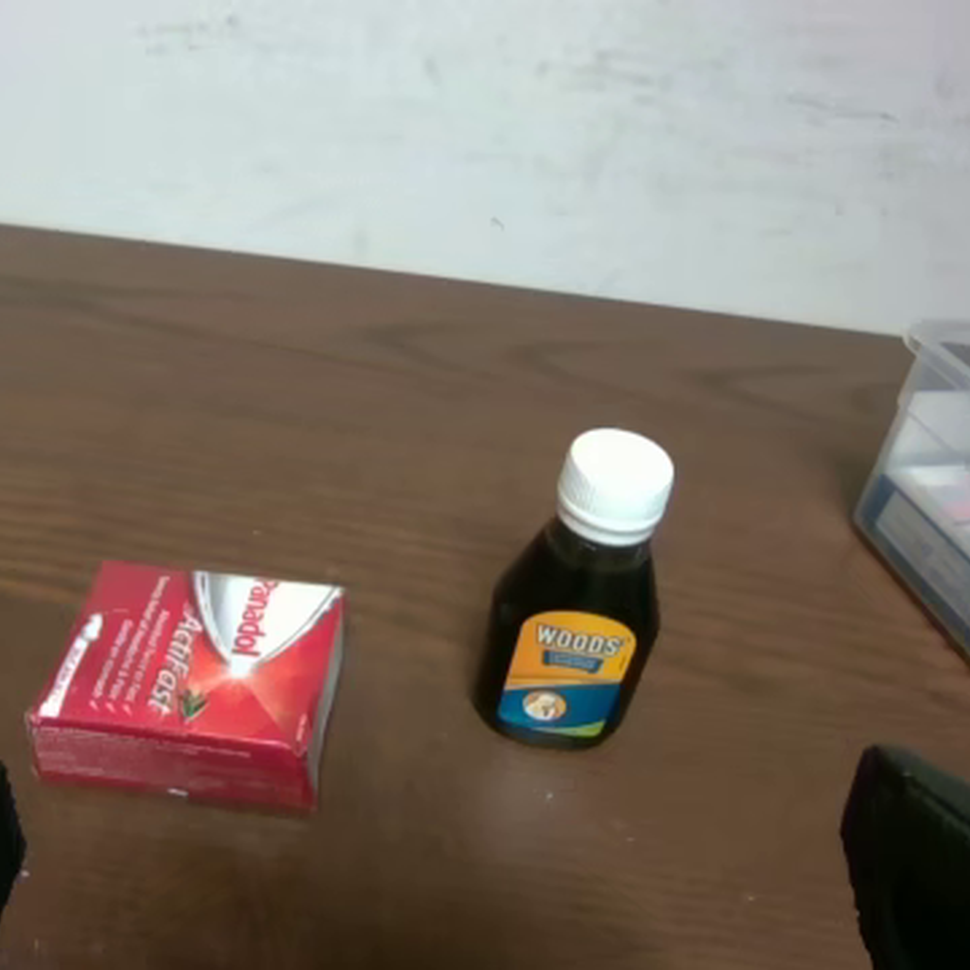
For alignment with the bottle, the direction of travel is right.
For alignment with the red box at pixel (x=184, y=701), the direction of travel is left.
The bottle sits 10.3 inches from the camera.
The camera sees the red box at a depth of 10.3 inches.
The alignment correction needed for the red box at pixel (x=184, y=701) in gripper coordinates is 2.6 inches left and 3.9 inches down.
